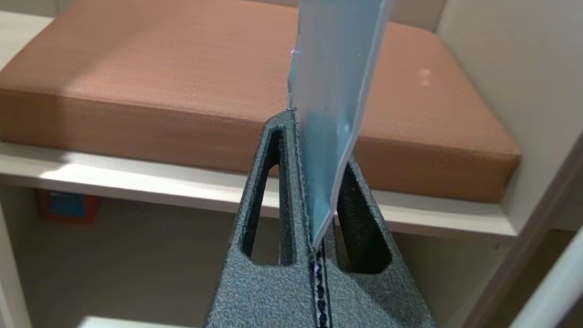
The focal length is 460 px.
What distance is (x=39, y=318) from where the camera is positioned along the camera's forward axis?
0.775 meters

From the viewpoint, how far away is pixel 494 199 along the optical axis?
0.664 meters

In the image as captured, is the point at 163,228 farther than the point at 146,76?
Yes

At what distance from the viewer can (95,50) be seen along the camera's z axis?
63.1 centimetres

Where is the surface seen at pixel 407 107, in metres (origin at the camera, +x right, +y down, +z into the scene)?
(0.158, -0.078, 0.651)

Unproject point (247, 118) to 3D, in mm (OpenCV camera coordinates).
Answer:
(-55, -57, 573)

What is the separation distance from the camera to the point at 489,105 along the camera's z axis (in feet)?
2.387

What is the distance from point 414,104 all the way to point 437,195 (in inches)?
5.14

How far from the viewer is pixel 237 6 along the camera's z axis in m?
0.870

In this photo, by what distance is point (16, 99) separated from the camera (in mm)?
548

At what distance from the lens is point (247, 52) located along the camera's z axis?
0.707 m

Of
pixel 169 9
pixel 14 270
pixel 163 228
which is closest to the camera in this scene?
pixel 14 270

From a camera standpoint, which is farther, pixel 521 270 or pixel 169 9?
pixel 169 9

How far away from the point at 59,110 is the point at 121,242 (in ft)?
1.413

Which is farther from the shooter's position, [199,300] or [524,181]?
[199,300]

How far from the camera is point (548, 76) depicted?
1.975ft

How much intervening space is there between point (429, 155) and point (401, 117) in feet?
0.204

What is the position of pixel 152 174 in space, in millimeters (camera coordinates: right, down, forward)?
(-180, 14, 584)

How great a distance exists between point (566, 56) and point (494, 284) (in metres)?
0.325

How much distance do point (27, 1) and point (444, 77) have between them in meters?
0.826

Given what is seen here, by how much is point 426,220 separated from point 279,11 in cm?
49.7

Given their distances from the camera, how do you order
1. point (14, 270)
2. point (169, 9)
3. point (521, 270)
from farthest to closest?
1. point (169, 9)
2. point (521, 270)
3. point (14, 270)

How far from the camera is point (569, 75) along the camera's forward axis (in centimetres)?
56.4
